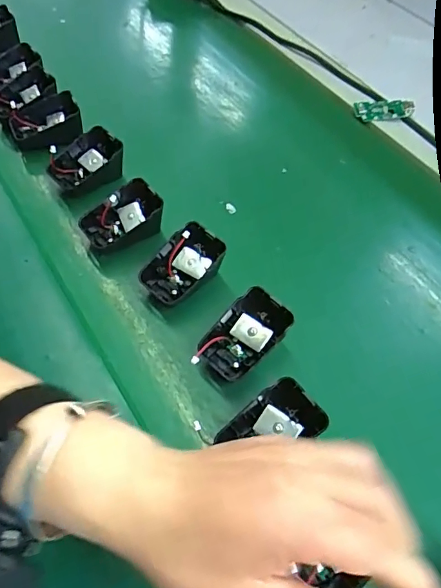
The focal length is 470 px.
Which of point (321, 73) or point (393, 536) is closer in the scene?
point (393, 536)

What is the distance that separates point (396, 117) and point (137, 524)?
54.1cm

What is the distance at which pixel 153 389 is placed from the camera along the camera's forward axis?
34.5 centimetres

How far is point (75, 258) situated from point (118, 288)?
4.8cm

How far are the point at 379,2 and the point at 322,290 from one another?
0.501 metres

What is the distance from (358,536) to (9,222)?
37.8cm

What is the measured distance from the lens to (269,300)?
35.5 cm

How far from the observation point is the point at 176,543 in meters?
0.174

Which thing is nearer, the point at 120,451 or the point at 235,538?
the point at 235,538

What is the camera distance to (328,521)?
168 mm

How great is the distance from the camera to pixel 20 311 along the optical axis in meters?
0.357

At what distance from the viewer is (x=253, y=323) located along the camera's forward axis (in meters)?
0.359

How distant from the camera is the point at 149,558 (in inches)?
6.97

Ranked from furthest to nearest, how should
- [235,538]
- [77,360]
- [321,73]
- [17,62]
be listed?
[321,73] → [17,62] → [77,360] → [235,538]

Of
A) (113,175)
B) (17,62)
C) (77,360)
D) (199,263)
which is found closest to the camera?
(77,360)

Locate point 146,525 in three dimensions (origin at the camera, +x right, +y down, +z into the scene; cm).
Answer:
(-2.8, 8.9, 17.9)

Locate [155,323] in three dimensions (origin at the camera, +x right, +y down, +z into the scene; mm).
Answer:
(-53, 24, 377)

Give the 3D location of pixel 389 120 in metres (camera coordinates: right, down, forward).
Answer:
(0.202, -0.208, 0.560)

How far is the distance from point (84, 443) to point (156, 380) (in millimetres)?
141

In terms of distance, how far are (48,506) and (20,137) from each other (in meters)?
0.397

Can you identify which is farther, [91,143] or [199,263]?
[91,143]

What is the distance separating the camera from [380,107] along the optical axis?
22.05 inches

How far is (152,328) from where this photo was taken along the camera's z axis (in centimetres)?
37.3
